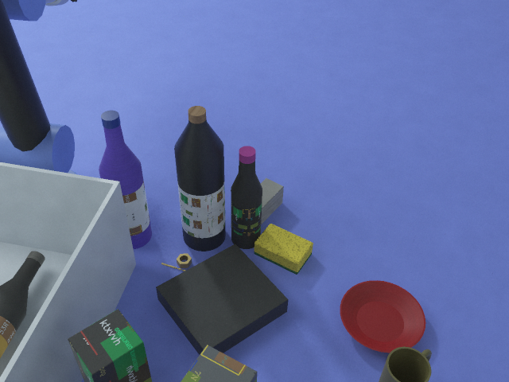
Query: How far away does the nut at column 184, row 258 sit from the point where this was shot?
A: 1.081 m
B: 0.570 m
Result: A
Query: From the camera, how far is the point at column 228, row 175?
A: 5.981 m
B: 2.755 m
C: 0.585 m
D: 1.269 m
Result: D
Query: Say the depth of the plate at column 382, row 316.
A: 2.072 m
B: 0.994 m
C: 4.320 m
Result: B
